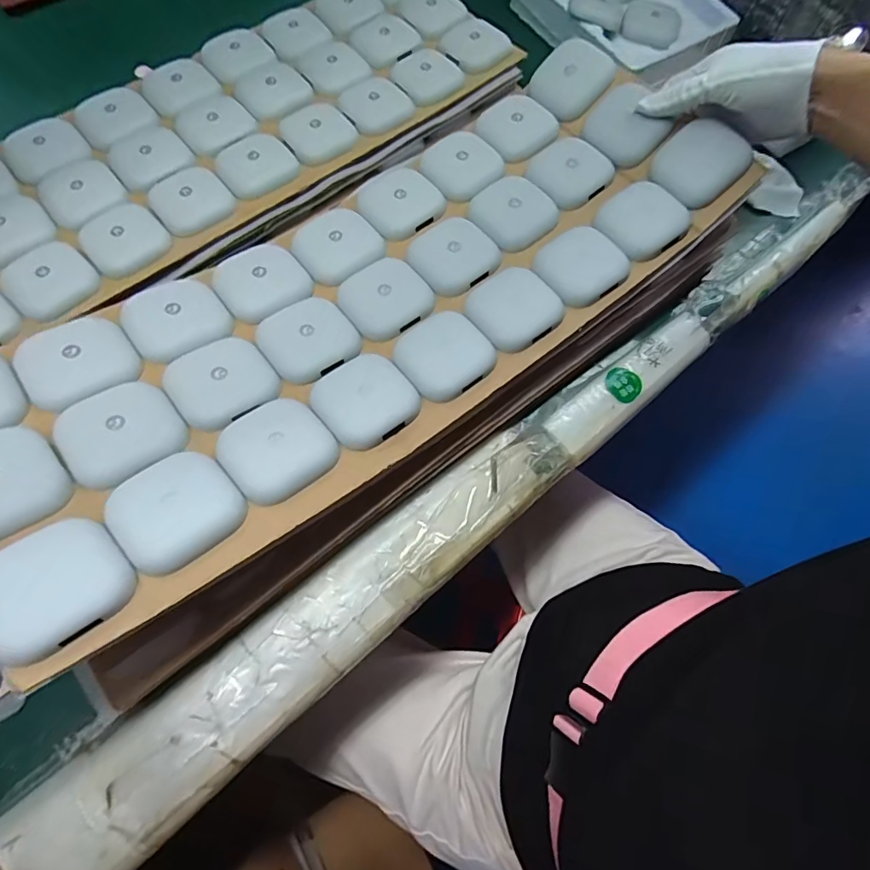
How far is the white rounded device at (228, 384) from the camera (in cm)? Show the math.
Edge pixels: (176, 408), (264, 357)
Physical span: about 6.9 cm
Apparent span = sqrt((264 - 176)^2 + (408 - 357)^2) = 102 px
Focal length: about 510 px
Distance from the camera = focal length * physical span / apparent span = 510 * 6.9 / 102 = 34.5 cm
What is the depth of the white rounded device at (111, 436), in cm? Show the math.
Edge pixels: (64, 463), (170, 402)
Physical span: about 7.6 cm
Apparent span = sqrt((170 - 64)^2 + (463 - 402)^2) = 122 px
Distance from the camera = focal length * physical span / apparent span = 510 * 7.6 / 122 = 31.8 cm
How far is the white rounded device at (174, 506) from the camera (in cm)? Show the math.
Edge pixels: (120, 548), (226, 474)
Physical span: about 7.7 cm
Apparent span = sqrt((226 - 120)^2 + (548 - 474)^2) = 129 px
Distance from the camera = focal length * physical span / apparent span = 510 * 7.7 / 129 = 30.4 cm
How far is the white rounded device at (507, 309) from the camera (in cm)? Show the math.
Edge pixels: (487, 279), (541, 337)
Physical span: about 6.2 cm
Apparent span = sqrt((541 - 487)^2 + (337 - 279)^2) = 79 px
Distance from the camera = focal length * physical span / apparent span = 510 * 6.2 / 79 = 40.0 cm
